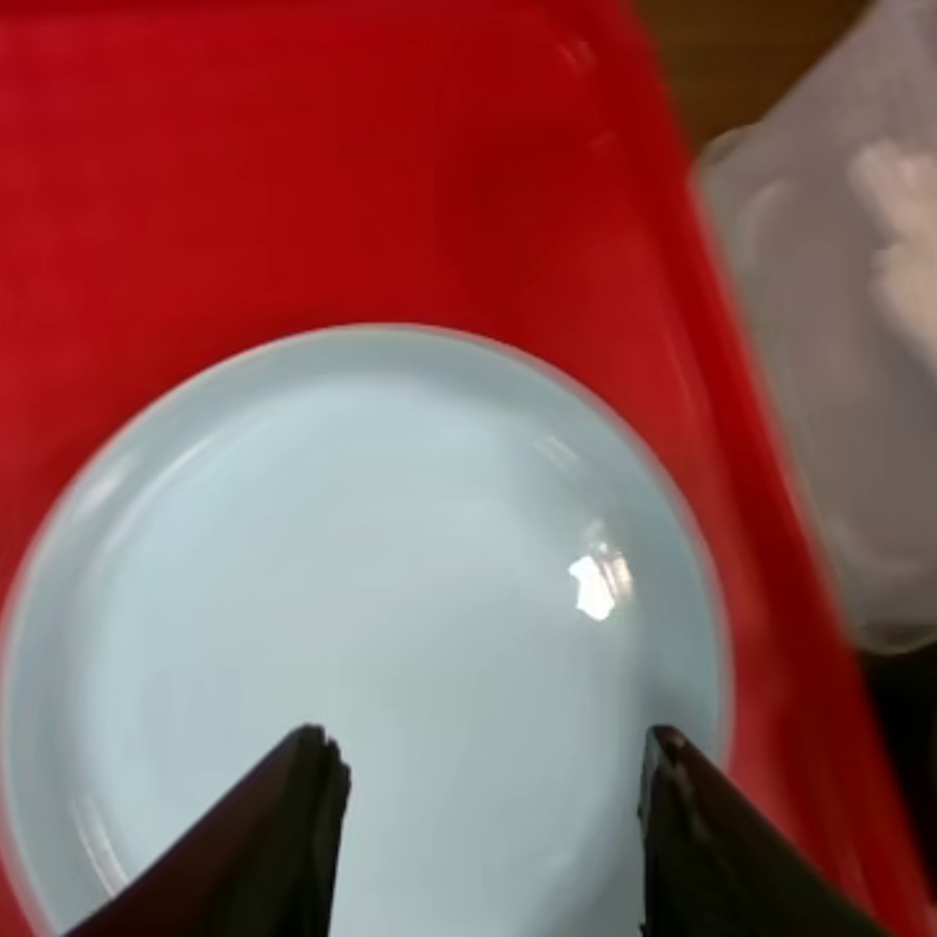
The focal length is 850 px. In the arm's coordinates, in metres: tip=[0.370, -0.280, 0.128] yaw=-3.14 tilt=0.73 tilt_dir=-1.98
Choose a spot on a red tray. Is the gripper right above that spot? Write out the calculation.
Red tray: pixel (19, 199)
Where the gripper would land: (313, 696)
Offset right in the picture ~ -0.081 m
Offset up in the picture ~ 0.122 m
Picture right, in the arm's axes = (cos(yaw), sin(yaw)) = (cos(-3.14), sin(-3.14)) = (-1.000, -0.002)
Picture up, in the arm's axes = (-sin(yaw), cos(yaw)) = (0.002, -1.000)
Move = offset right * picture right + offset up * picture up = -0.081 * (-1.000, -0.002) + 0.122 * (0.002, -1.000) = (0.081, -0.122) m
New position = tip + move = (0.370, -0.280) + (0.081, -0.122) = (0.451, -0.402) m
Length of the move = sqrt(0.081**2 + (-0.122)**2) = 0.146 m
Lined up (within 0.02 m)? 0.146 >= 0.02, so no
